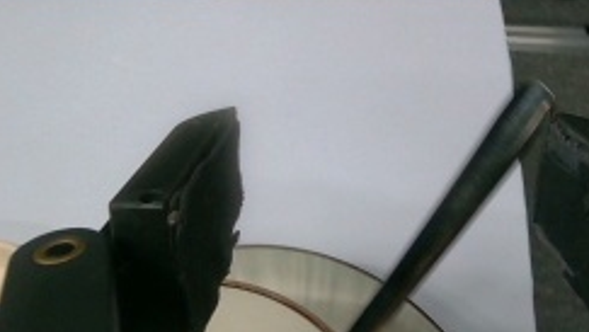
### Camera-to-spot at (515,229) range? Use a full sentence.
The range from the camera to the spot at (515,229) is 23.6 cm.

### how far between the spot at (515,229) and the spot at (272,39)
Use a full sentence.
In the real scene, the spot at (515,229) and the spot at (272,39) are separated by 19.6 cm, point to point.

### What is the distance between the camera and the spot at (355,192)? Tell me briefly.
The depth of the spot at (355,192) is 26.2 cm.

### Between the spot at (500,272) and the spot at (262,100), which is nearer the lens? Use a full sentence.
In the comparison between the spot at (262,100) and the spot at (500,272), the closer to the camera is the spot at (500,272).

